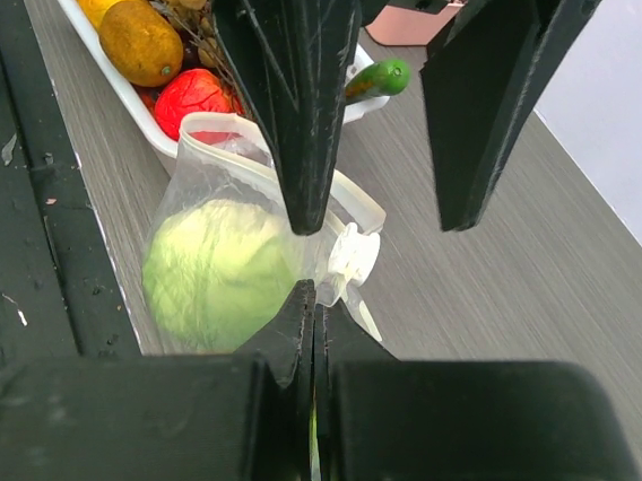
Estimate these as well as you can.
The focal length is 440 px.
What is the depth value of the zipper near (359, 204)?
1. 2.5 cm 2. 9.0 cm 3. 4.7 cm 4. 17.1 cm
4
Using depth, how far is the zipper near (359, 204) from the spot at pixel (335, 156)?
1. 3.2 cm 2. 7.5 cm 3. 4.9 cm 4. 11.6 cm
3
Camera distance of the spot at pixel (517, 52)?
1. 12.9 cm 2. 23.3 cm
1
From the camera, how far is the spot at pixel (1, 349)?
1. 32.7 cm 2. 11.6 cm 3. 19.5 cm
1
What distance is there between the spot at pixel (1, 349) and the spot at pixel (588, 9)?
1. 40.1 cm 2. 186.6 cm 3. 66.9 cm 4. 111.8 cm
1
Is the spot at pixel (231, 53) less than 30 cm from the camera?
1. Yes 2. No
1
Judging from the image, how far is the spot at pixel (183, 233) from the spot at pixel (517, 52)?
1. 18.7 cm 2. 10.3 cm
1
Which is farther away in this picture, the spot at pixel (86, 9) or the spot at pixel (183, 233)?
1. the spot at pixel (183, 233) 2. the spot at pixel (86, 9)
2
